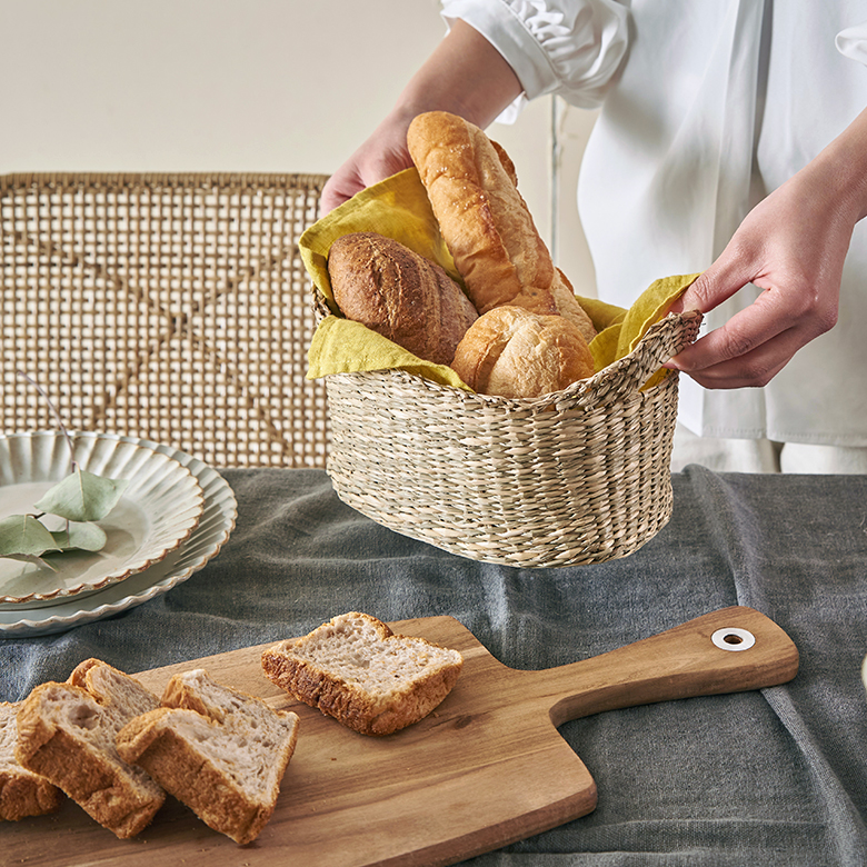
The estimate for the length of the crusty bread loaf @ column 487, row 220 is 21.2 cm.
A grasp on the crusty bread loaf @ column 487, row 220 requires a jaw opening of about 6.8 cm.
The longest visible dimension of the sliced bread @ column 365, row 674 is 12.0 cm.
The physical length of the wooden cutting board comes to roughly 47.5 cm.
